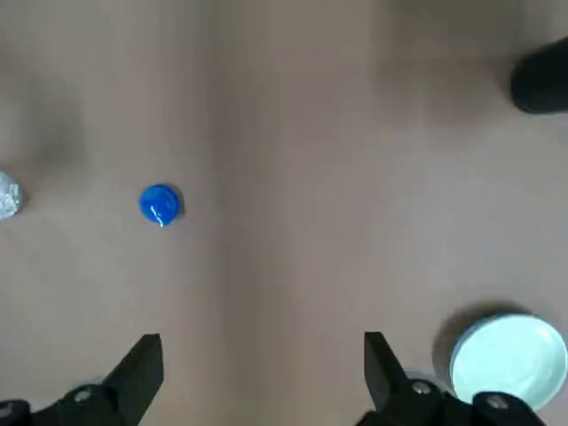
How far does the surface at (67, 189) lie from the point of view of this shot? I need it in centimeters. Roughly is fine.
58 cm

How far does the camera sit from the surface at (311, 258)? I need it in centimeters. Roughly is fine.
59 cm

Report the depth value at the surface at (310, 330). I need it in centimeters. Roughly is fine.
61 cm

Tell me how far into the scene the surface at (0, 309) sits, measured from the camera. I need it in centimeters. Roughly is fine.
63 cm

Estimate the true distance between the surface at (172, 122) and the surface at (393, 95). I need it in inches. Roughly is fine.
14 in

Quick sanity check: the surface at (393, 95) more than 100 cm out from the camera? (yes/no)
no

